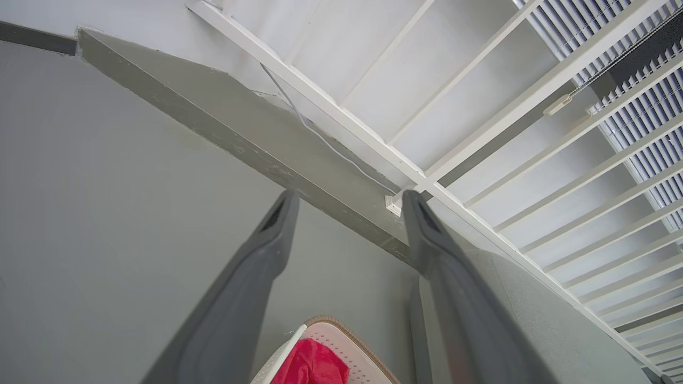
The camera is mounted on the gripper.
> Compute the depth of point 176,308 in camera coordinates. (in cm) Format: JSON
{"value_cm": 42.9}
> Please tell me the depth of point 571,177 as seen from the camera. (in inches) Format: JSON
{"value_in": 40.5}
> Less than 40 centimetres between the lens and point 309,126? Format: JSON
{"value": false}
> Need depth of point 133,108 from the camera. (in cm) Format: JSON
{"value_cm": 61.4}
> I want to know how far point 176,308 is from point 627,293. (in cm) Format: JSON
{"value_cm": 182.7}
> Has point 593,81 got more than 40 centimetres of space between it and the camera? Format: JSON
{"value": true}
